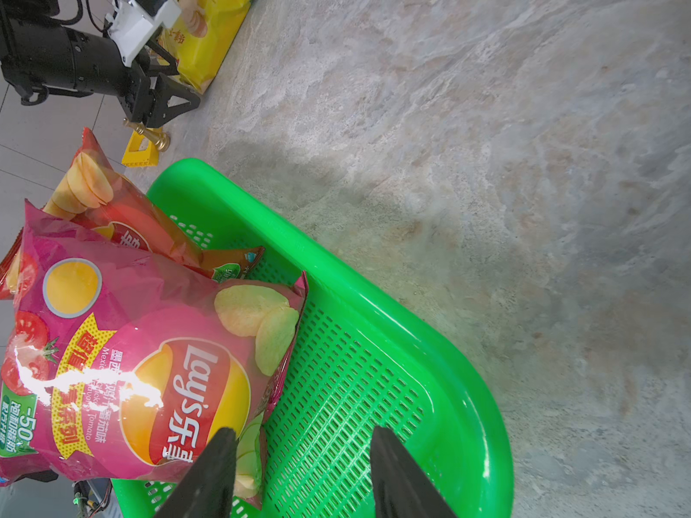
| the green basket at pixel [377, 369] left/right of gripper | right |
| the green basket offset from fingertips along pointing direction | 12.9 centimeters |
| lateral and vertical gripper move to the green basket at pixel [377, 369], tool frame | 6.3 centimeters right, then 9.3 centimeters down |
